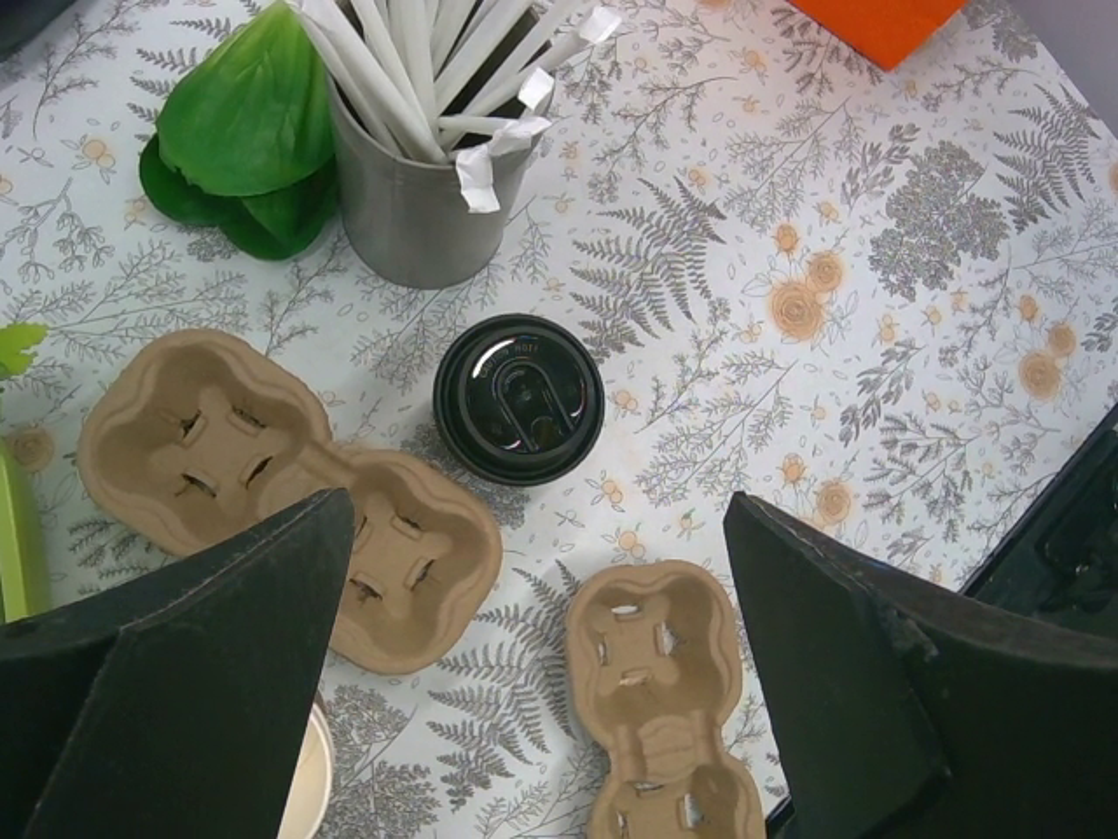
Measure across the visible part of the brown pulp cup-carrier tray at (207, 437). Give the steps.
True size ≈ 21.3 cm
Edges: (111, 384), (467, 622)
Size in the image = sqrt((467 - 111)^2 + (622 - 384)^2) = 428 px
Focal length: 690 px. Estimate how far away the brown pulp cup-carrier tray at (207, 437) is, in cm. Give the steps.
Depth = focal length * true size / size in the image = 690 * 21.3 / 428 = 34.3 cm
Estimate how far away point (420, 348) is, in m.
0.44
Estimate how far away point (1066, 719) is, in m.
0.05
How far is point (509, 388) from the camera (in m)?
0.34
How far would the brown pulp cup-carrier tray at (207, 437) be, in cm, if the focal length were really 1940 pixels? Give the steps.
Depth = focal length * true size / size in the image = 1940 * 21.3 / 428 = 96.5 cm
